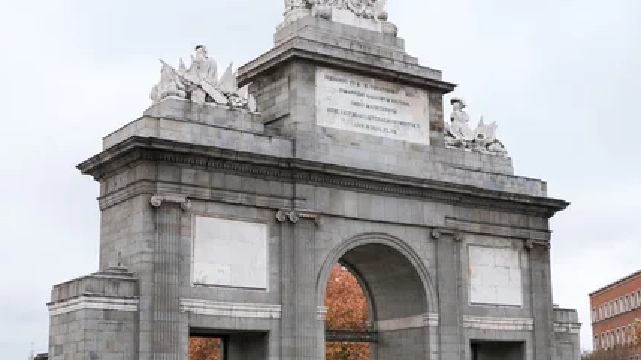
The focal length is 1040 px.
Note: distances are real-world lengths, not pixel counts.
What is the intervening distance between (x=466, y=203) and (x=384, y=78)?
191 inches

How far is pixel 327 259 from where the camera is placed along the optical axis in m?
29.5

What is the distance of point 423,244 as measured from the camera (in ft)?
104

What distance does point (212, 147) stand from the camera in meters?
27.2

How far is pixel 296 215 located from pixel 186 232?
3.40m

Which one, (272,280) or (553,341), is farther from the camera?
(553,341)

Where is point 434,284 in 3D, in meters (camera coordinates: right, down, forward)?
(3.46, 3.18, 31.51)

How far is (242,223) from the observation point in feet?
92.1

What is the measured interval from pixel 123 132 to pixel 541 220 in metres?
14.7

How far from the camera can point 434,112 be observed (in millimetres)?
32920

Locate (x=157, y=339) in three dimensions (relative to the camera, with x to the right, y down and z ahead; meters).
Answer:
(-4.04, 3.97, 25.85)

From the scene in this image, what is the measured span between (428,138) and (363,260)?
435cm

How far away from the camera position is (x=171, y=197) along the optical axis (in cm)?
2672

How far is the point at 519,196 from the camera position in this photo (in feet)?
111

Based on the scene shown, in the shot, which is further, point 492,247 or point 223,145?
point 492,247

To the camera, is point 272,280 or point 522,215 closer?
point 272,280

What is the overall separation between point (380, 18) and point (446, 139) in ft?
14.6

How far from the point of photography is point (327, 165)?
29217 mm

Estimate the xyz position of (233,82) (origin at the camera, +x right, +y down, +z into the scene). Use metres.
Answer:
(-2.43, -2.72, 29.08)

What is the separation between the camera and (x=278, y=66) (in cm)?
3042

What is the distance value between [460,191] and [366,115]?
12.9 feet
